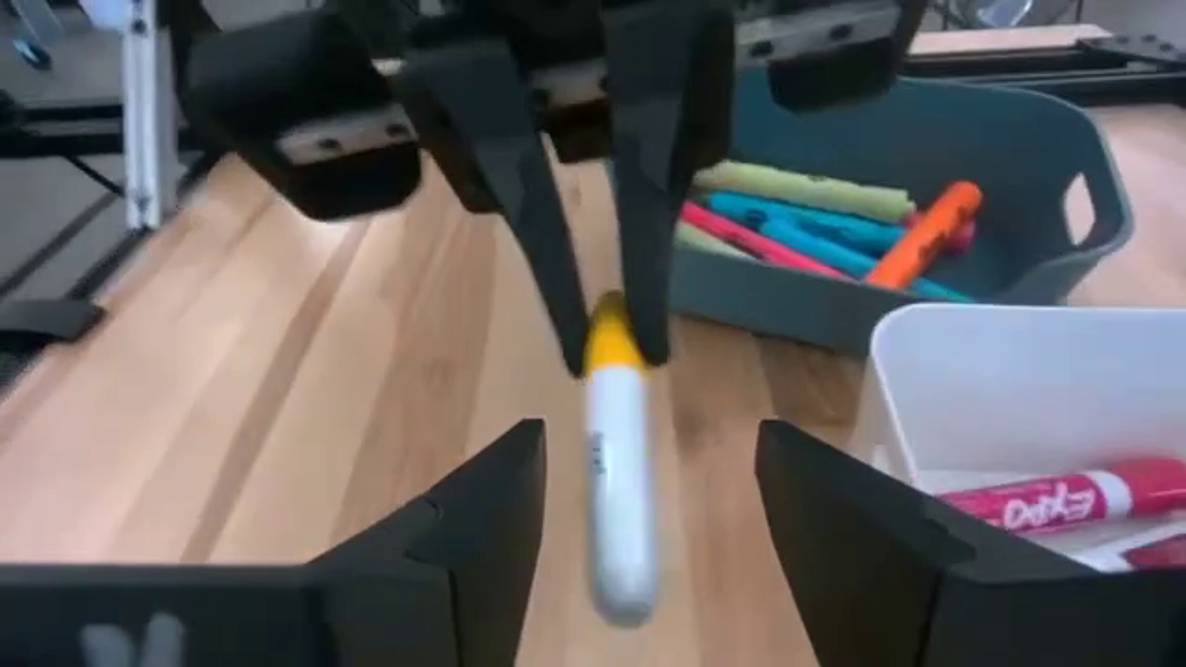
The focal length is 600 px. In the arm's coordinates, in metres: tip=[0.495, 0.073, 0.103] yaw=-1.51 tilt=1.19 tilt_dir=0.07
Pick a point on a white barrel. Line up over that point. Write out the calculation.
White barrel: at (616, 501)
Where the gripper would land: (654, 438)
Gap right in the picture: about -0.008 m
Gap up in the picture: about -0.015 m
Picture right, in the arm's axes = (cos(yaw), sin(yaw)) = (cos(-1.51), sin(-1.51)) = (0.061, -0.998)
Picture up, in the arm's axes = (-sin(yaw), cos(yaw)) = (0.998, 0.061)
Move = gap right * picture right + gap up * picture up = -0.008 * (0.061, -0.998) + (-0.015) * (0.998, 0.061) = (-0.015, 0.007) m
New position = tip + move = (0.495, 0.073) + (-0.015, 0.007) = (0.480, 0.080) m
Length of the move = sqrt((-0.015)^2 + 0.007^2) = 0.017 m
Lined up already (within 0.02 m)? 0.017 < 0.02, so yes
